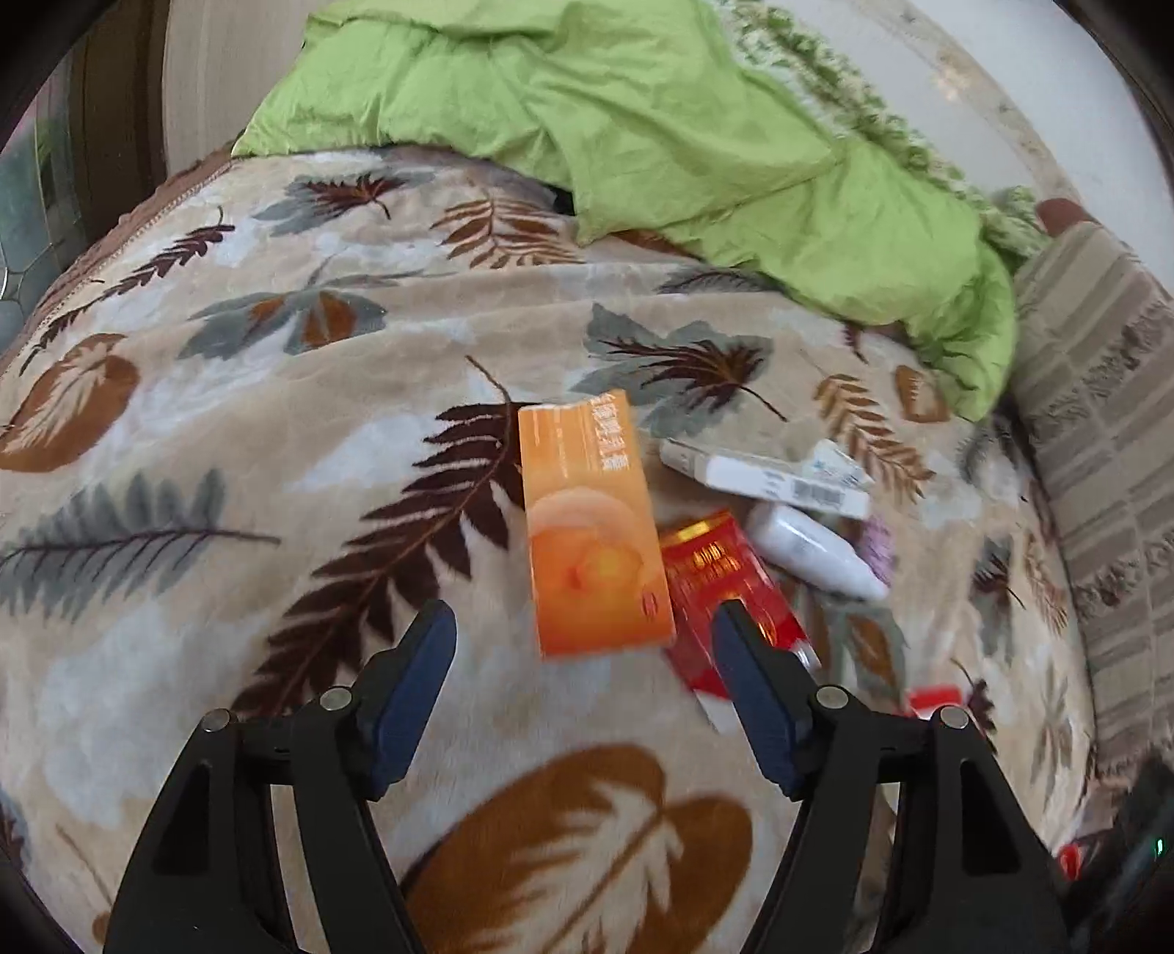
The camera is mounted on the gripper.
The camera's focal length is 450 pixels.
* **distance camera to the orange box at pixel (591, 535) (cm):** 16
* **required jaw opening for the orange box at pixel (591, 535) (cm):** 5
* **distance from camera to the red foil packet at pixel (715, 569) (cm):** 19
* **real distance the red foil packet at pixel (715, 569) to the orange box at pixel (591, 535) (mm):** 64
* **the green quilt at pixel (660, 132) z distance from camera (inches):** 12
